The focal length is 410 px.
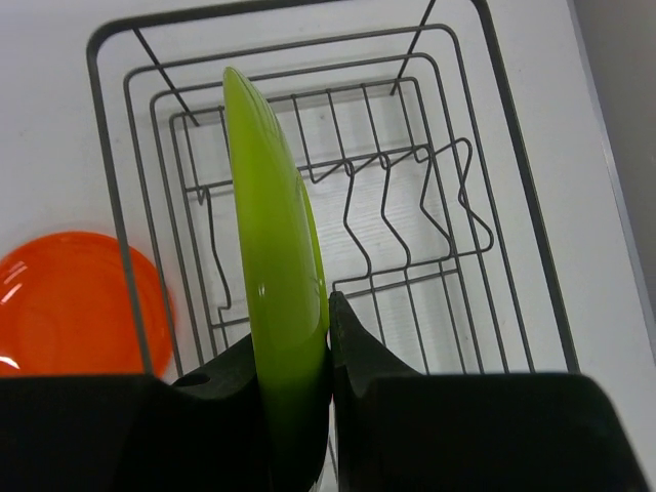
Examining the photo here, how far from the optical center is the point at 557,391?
0.03 metres

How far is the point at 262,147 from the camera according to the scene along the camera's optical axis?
89 millimetres

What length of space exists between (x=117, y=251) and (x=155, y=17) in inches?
6.84

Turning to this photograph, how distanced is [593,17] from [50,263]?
1.839 ft

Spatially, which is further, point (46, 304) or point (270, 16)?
point (270, 16)

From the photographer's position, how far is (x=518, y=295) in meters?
0.37

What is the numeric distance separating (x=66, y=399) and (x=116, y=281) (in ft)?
1.06

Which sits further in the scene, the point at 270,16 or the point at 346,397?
the point at 270,16

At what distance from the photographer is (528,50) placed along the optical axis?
38.6 cm

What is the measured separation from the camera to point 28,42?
33.4 cm

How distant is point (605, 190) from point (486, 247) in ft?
0.45

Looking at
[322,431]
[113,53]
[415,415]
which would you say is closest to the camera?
[415,415]

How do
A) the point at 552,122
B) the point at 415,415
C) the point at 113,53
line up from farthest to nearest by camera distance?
the point at 552,122, the point at 113,53, the point at 415,415

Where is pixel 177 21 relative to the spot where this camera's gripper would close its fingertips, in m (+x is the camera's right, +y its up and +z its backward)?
(-0.085, 0.155, -0.090)

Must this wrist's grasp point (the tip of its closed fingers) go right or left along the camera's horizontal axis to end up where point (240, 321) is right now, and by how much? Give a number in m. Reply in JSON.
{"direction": "left", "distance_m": 0.069}

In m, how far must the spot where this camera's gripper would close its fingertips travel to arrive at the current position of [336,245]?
0.20

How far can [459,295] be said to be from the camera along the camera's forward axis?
358 millimetres

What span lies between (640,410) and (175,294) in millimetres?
432

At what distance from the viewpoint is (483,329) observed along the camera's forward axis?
35.8cm

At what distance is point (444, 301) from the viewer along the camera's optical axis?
0.36m

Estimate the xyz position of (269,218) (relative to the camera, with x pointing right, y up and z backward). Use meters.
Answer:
(-0.013, 0.006, -0.085)

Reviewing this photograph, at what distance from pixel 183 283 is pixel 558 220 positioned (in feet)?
1.12

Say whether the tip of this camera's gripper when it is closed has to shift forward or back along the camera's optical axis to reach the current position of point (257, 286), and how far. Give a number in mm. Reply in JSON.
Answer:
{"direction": "back", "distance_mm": 66}

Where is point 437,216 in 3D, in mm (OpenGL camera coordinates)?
(96, 29, -362)

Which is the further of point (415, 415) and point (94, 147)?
point (94, 147)

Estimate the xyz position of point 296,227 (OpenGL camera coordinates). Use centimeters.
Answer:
(-0.7, 0.5, -8.9)

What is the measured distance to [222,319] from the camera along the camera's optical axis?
1.095ft
